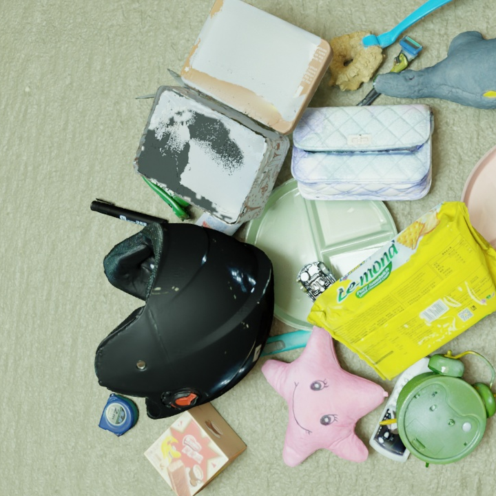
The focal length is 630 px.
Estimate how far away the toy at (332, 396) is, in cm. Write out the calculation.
Opposite edges: (315, 326), (315, 452)
Physical size ≈ 17.4 cm
Size in the image = 452 − 326 = 126 px
Distance = focal length × physical size / size in the image = 630 × 17.4 / 126 = 87.0 cm
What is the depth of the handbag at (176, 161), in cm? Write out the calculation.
Opposite edges: (157, 126), (237, 168)
Physical size ≈ 13.5 cm
Size in the image = √((237 − 157)² + (168 − 126)²) = 90 px
Distance = focal length × physical size / size in the image = 630 × 13.5 / 90 = 94.5 cm
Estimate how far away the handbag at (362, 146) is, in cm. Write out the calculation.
Opposite edges: (292, 151), (432, 151)
Physical size ≈ 19.3 cm
Size in the image = 432 − 292 = 140 px
Distance = focal length × physical size / size in the image = 630 × 19.3 / 140 = 86.8 cm
